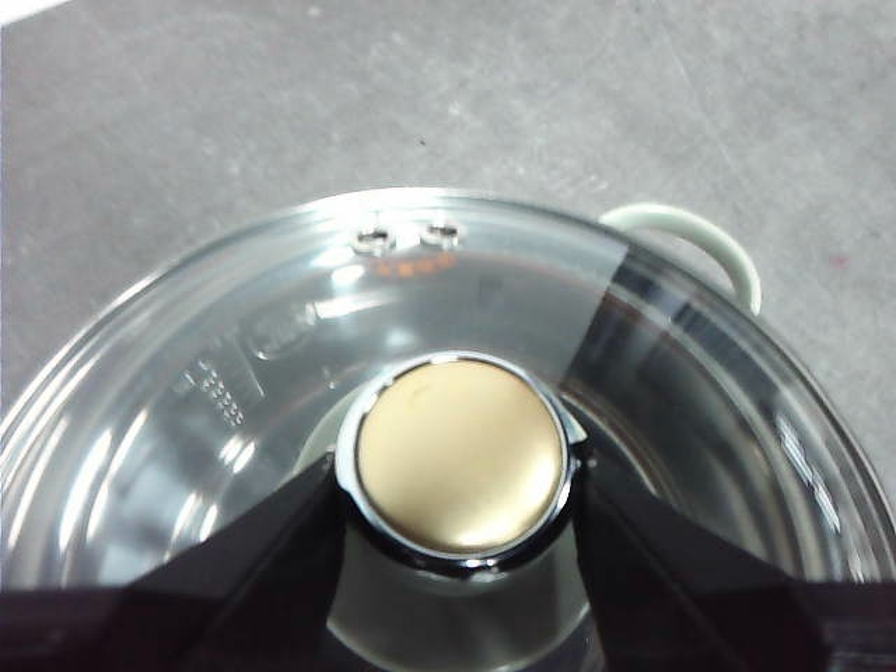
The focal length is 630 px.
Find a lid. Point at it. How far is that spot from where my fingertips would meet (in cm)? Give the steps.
Where the fingertips would meet: at (458, 465), depth: about 13.3 cm
Lid: at (221, 374), depth: about 20.7 cm
Ahead = object depth - fingertip depth = 20.7 - 13.3 = 7.4 cm
Right of the fingertips: about -7.7 cm
Down from the fingertips: about -1.5 cm
Total distance = sqrt(ahead^2 + right^2 + down^2) = sqrt(7.4^2 + (-7.7)^2 + (-1.5)^2) = 10.8 cm
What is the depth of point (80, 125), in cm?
43.0
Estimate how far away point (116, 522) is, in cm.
18.6
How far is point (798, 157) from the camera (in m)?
0.441
